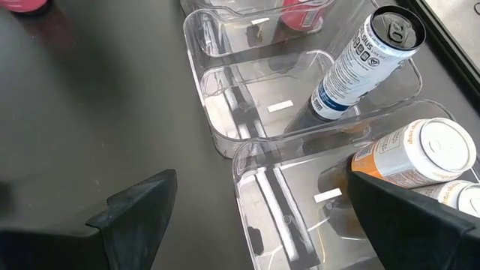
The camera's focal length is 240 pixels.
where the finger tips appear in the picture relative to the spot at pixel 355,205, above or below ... above
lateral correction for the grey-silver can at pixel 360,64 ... right
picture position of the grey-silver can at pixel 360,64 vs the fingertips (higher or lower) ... higher
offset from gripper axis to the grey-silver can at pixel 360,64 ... right 11.4 cm, up 3.8 cm
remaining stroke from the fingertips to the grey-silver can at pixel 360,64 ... 16.9 cm
